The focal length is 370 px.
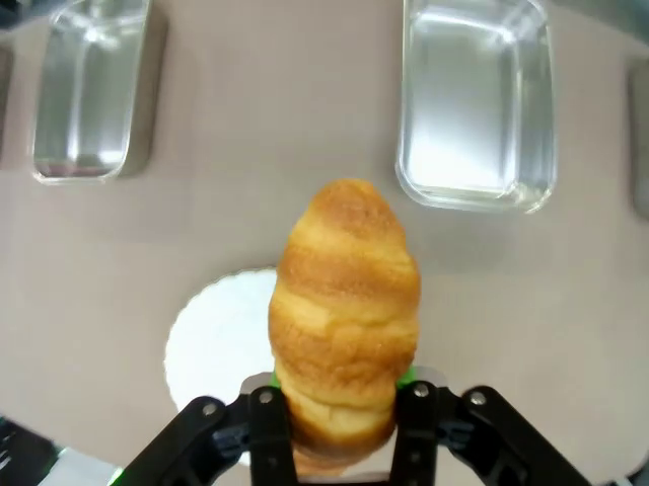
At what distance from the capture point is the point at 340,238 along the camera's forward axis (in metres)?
0.097

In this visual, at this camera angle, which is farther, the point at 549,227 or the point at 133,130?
the point at 549,227

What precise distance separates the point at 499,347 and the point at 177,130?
1.215 ft

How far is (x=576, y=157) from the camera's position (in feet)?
0.934

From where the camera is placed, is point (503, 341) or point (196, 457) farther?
point (503, 341)

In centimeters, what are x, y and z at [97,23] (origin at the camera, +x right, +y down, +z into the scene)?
(-23.6, -23.6, 27.3)

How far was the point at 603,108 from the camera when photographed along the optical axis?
0.271m

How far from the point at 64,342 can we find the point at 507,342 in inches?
19.60

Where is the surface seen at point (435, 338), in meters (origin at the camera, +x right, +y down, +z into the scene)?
(0.103, 0.082, 0.323)

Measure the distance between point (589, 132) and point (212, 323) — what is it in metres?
0.410

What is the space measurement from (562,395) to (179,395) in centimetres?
41.6

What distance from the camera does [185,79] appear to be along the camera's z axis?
0.978 ft

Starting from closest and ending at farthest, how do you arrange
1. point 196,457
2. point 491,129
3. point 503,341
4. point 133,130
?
point 196,457 < point 133,130 < point 491,129 < point 503,341

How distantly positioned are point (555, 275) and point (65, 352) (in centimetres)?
55.5

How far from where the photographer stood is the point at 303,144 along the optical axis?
11.92 inches

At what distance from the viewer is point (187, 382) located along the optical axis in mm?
334

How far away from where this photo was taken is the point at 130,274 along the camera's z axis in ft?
1.094

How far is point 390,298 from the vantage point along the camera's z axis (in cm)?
9.8

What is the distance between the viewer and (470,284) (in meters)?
0.313

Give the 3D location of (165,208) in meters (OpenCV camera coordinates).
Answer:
(-0.149, -0.040, 0.320)

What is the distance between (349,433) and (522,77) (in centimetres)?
31.6

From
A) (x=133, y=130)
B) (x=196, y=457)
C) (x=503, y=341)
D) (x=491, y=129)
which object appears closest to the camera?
(x=196, y=457)

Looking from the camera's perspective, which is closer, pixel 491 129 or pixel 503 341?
pixel 491 129
